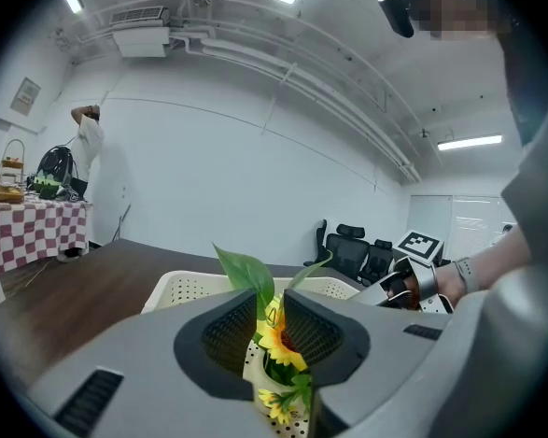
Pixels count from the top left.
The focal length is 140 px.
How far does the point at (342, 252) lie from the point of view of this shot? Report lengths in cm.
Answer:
Its depth is about 154.3 cm.
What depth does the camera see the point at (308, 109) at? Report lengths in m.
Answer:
It's roughly 1.866 m from the lens.
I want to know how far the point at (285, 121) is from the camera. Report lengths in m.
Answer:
1.771 m or so.
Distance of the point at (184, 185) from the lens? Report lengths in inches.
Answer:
Approximately 57.2 in.
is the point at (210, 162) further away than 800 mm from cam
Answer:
Yes.
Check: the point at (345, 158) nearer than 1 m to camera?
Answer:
No.
